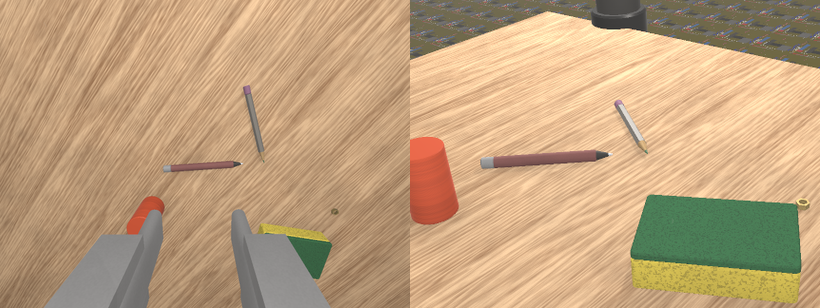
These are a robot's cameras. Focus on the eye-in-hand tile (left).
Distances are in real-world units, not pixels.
spatial distance point (207, 127) to point (153, 284) = 325 mm
depth at the nut located at (335, 212) = 334 mm
range the nut located at (335, 212) to the marker located at (200, 166) = 248 mm
